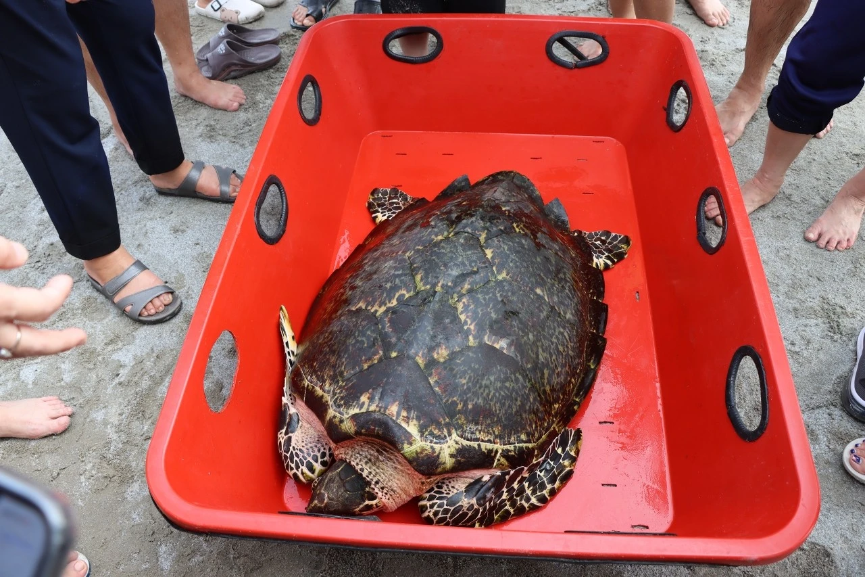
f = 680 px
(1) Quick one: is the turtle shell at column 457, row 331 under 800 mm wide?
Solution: yes
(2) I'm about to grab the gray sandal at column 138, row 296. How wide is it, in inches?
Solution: ~4.6 in
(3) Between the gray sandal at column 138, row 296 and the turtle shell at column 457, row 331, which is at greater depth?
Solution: the gray sandal
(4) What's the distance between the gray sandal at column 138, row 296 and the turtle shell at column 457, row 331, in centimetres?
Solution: ~78.7 cm
